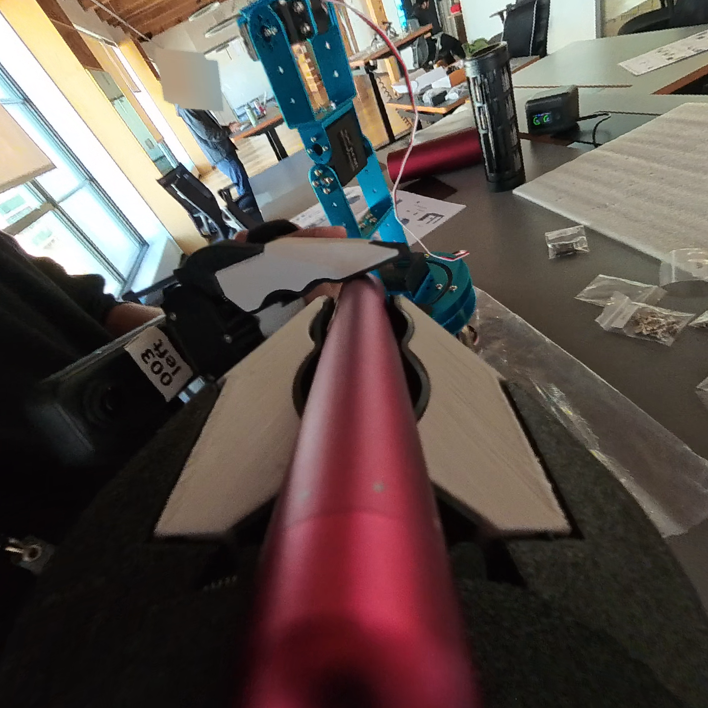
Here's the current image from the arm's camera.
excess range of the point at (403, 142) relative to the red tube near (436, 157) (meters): 0.312
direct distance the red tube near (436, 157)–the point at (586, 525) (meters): 0.752
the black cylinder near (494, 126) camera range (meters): 0.532
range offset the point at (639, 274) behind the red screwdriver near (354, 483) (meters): 0.302
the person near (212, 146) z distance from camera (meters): 3.588
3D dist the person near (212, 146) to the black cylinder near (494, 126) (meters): 3.749
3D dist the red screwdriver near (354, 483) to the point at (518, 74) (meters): 2.930
